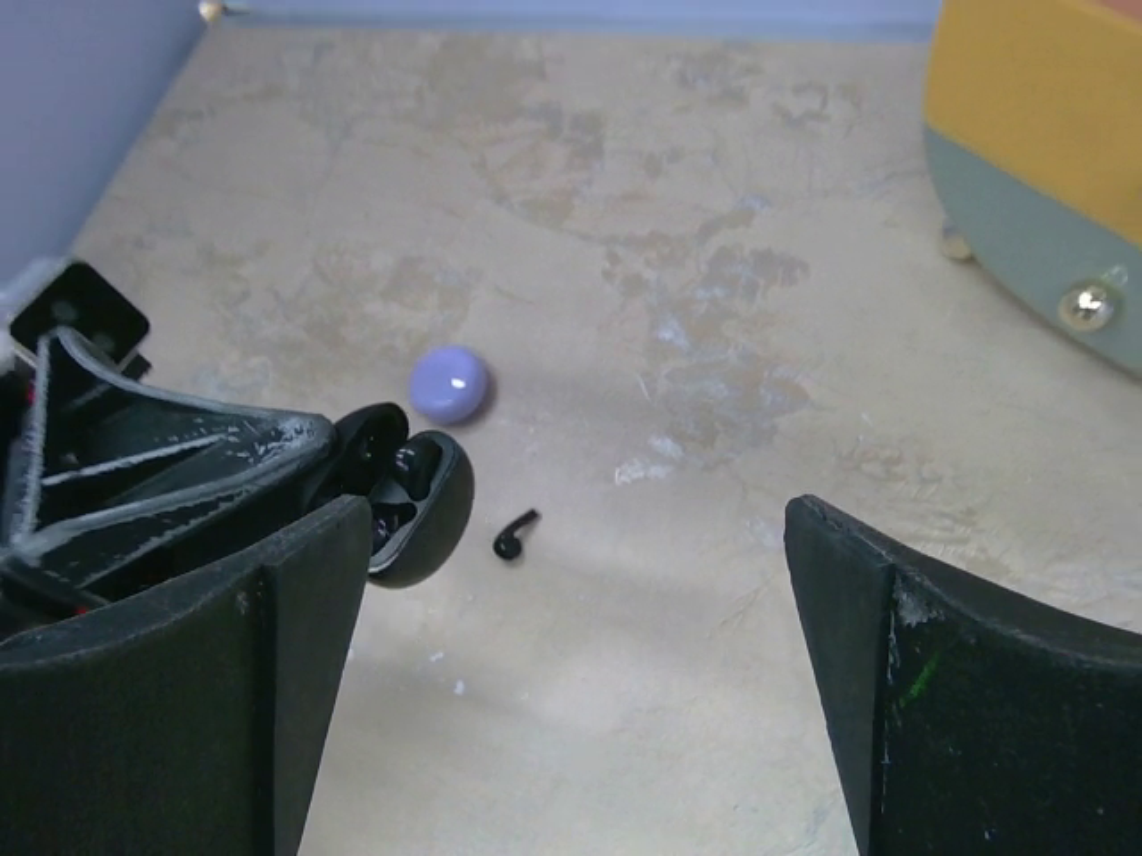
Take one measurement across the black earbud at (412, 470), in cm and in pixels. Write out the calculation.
Real size: about 1.7 cm
Opposite edges: (405, 491), (424, 437)
Size in pixels = sqrt((424 - 405)^2 + (491 - 437)^2) = 57 px
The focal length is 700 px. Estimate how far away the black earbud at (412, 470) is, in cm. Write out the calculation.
Distance from the camera = focal length * real size / size in pixels = 700 * 1.7 / 57 = 20.9 cm
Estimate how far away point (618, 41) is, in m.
0.523
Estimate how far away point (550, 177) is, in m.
0.490
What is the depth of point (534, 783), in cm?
35.0
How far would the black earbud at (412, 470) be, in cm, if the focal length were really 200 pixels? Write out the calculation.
Distance from the camera = focal length * real size / size in pixels = 200 * 1.7 / 57 = 6.0 cm
